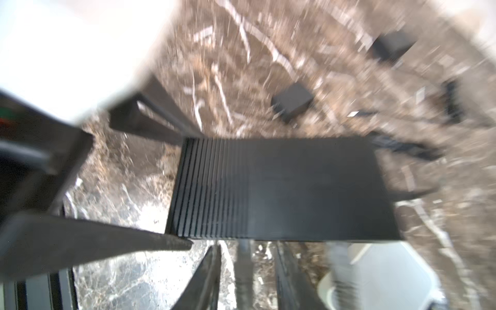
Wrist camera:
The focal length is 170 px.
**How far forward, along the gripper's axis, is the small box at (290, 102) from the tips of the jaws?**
I'd say 0.173 m.

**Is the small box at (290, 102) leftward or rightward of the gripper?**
Right, as far as I can tell.

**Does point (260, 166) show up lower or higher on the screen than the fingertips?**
Point (260, 166) is higher in the image.

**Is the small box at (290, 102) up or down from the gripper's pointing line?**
Shift up.

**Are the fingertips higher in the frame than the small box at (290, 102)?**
No.

